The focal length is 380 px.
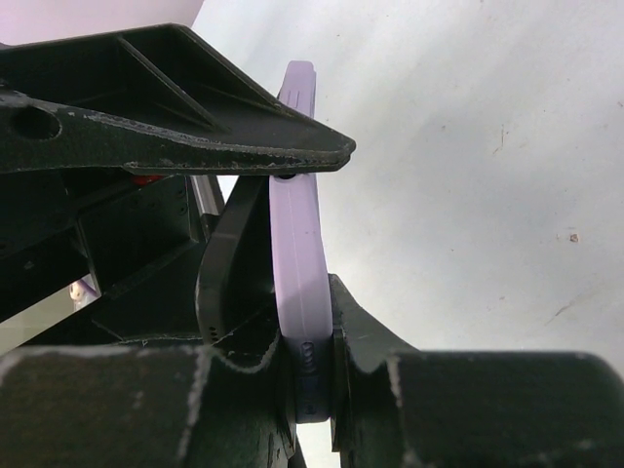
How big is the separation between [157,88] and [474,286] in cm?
18.8

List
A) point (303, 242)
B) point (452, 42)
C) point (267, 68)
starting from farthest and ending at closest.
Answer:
1. point (267, 68)
2. point (452, 42)
3. point (303, 242)

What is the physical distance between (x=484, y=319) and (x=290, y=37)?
12.85 inches

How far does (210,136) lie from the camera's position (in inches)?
4.05

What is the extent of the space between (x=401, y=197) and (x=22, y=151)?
0.703 ft

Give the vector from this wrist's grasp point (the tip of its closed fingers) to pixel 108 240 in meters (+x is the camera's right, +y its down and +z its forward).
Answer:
(-0.083, -0.015, 0.003)

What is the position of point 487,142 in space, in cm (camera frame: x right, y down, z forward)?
(10.0, -5.5, 22.3)

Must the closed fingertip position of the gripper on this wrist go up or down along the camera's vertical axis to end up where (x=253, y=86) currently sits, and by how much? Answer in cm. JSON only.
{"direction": "up", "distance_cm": 6.5}

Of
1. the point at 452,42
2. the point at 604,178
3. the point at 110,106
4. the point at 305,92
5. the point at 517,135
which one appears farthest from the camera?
the point at 452,42

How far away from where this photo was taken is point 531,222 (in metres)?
0.200

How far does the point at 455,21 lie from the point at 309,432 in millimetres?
313

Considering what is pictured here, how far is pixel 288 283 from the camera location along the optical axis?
3.45 inches

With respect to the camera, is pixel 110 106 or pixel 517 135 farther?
pixel 517 135

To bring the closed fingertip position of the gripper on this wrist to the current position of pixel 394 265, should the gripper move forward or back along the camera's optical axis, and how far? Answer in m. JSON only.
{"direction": "forward", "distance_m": 0.109}

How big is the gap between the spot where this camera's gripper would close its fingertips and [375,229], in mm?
134

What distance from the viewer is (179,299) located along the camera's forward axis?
0.531ft

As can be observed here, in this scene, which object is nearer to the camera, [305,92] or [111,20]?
[305,92]

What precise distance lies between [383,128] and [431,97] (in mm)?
41

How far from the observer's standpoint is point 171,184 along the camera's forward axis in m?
0.169

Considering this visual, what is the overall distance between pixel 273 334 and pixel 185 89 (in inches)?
3.41

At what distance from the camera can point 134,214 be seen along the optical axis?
158 mm

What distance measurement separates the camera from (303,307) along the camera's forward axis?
8.7 centimetres

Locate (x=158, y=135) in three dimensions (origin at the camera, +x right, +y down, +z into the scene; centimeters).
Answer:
(-4.0, -2.6, 9.6)

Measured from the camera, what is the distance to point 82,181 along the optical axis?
0.461 feet

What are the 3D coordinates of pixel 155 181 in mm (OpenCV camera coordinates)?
(-68, -23, 161)

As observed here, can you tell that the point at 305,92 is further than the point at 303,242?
Yes

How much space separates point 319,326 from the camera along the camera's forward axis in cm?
8.7
